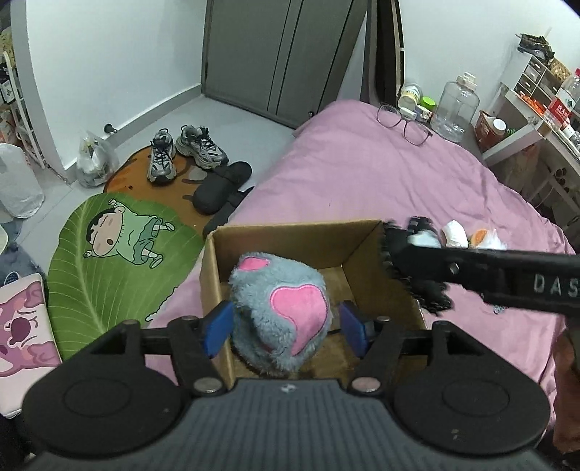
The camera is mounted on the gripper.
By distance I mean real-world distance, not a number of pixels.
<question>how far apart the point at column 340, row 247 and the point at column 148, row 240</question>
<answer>~72.4 centimeters</answer>
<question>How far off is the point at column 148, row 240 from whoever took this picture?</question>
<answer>79.0 centimeters from the camera.</answer>
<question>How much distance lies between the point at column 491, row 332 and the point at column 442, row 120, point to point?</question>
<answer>Close to 65.9 centimeters.</answer>
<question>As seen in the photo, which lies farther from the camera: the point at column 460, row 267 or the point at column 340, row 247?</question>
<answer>The point at column 340, row 247 is farther.</answer>
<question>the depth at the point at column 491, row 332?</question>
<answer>The camera is 29.4 centimeters from the point at column 491, row 332.</answer>
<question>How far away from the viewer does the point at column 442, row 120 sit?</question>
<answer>Looks like 67.5 centimeters.</answer>
